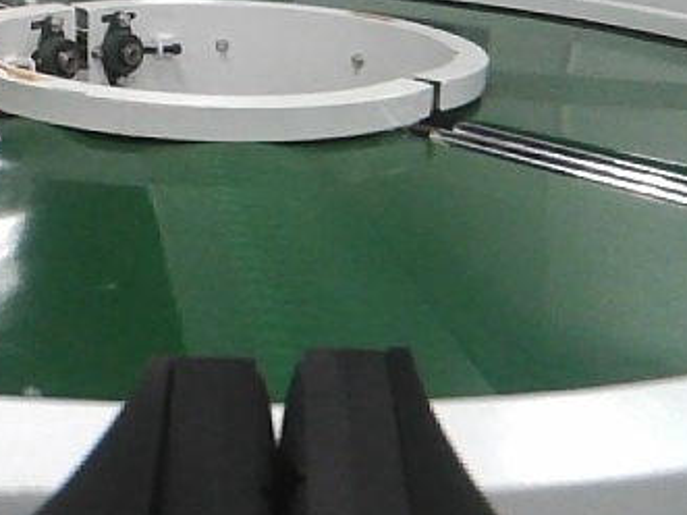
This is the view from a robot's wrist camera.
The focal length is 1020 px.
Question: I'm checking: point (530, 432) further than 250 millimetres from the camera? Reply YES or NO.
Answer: YES

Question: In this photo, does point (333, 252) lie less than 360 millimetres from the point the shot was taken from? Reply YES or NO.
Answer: NO

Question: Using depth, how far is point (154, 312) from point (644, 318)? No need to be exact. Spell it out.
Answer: two hundred seventy-nine millimetres

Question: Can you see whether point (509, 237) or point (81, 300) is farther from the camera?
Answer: point (509, 237)

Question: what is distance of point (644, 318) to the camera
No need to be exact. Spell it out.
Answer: six hundred six millimetres

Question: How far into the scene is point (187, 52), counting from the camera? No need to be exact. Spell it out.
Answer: one thousand three hundred fifty-five millimetres

